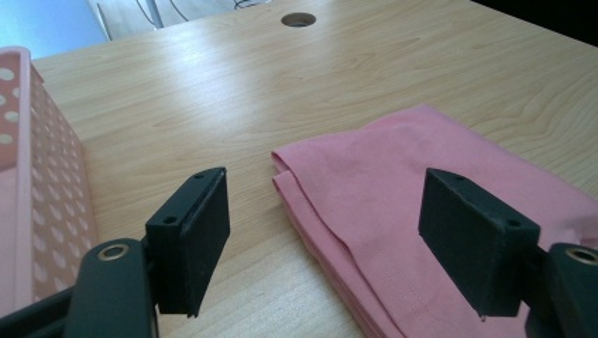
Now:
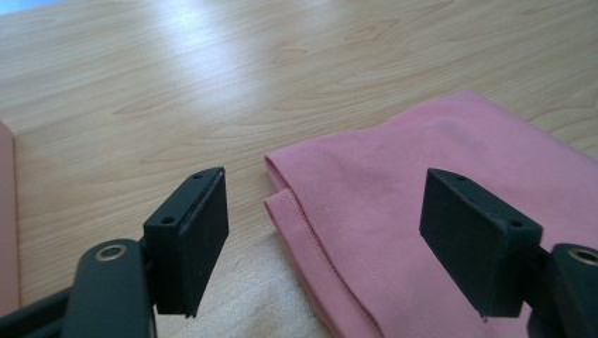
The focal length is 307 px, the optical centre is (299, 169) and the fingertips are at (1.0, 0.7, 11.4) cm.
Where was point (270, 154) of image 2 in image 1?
[275, 150]
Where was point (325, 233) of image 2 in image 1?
[320, 205]
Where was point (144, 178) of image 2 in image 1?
[181, 170]
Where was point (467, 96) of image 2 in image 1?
[423, 109]
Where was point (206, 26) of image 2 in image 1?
[222, 59]
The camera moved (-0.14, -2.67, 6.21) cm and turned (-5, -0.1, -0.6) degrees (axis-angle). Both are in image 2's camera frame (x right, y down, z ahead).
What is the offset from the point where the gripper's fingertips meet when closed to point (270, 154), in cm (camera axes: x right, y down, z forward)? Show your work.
Same point in image 1: (275, 150)
Lens distortion: small
With the camera's turn undone = (275, 150) rotated by (5, 0.1, 0.6) degrees = (276, 123)
Parallax in y = 123 - 154 = -31 px
Pixels from centre = 123 - 169 = -46 px
Depth = (focal length × move down - pixels from centre × move ahead) / parallax = (307 × (-2.67) - (-46) × 6.21) / (-31) = (-819.69 - (-285.66)) / (-31) = -534.03 / (-31) = 17.2 cm
Right of the camera = (x - centre x) × depth / focal length = (270 - 299) × 17.2 / 307 = -1.6 cm
Down from the camera = (y - centre y) × depth / focal length = (154 - 169) × 17.2 / 307 = -0.8 cm
Offset = (right, down, depth) - fingertips = (-1.6, -0.8, 17.2) - (1.0, 0.7, 11.4) = (-2.6, -1.5, 5.8) cm
If I closed now, would that point be between the fingertips? no
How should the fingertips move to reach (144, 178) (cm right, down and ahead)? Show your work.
Same point in image 1: (181, 170)
Lens distortion: small
With the camera's turn undone = (181, 170) rotated by (5, 0.1, 0.6) degrees = (181, 142)
Parallax in x = 181 - 144 = 37 px
Pixels from centre = 181 - 299 = -118 px
Depth = (focal length × move right - pixels from centre × move ahead) / parallax = (307 × (-0.14) - (-118) × 6.21) / 37 = (-42.98 - (-732.78)) / 37 = 689.8 / 37 = 18.6 cm
Right of the camera = (x - centre x) × depth / focal length = (144 - 299) × 18.6 / 307 = -9.4 cm
Down from the camera = (y - centre y) × depth / focal length = (178 - 169) × 18.6 / 307 = 0.5 cm
Offset = (right, down, depth) - fingertips = (-9.4, 0.5, 18.6) - (1.0, 0.7, 11.4) = (-10.4, -0.2, 7.2) cm
If I closed now, would that point be between the fingertips? no
